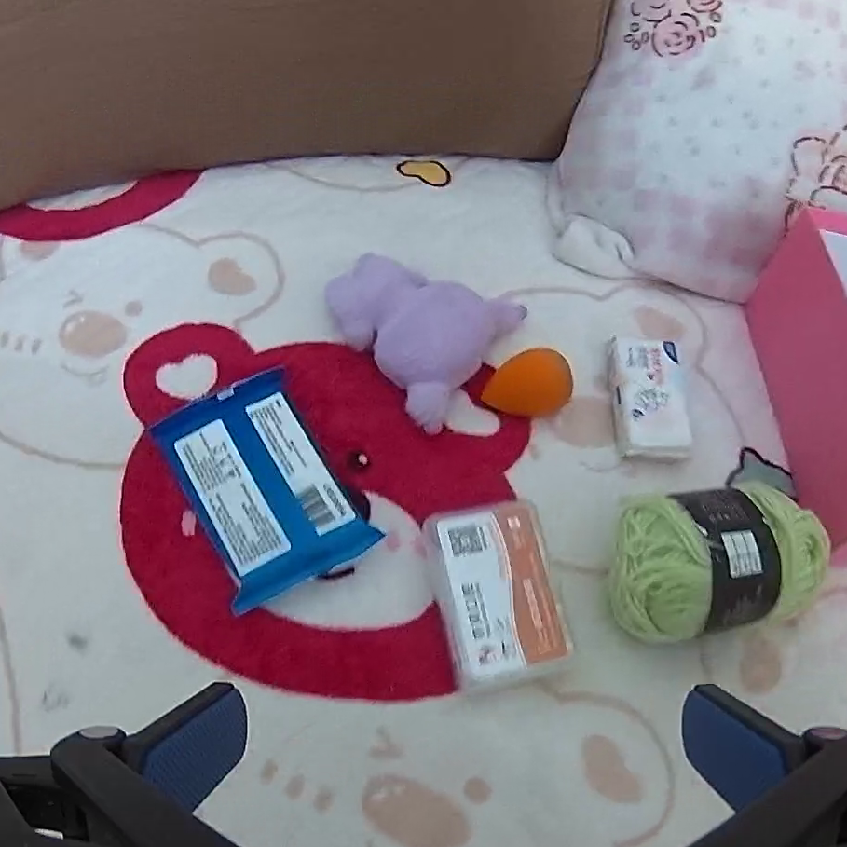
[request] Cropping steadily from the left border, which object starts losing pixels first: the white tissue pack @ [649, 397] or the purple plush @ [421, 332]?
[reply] The purple plush.
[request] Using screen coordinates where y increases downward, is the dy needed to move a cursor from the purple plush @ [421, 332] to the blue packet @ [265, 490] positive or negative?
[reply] Positive.
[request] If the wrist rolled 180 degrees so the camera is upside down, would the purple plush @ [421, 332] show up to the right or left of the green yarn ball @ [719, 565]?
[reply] Right.
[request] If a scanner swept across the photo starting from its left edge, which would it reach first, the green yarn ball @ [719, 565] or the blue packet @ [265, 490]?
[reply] The blue packet.
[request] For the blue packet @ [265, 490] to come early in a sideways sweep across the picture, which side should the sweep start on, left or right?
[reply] Left.
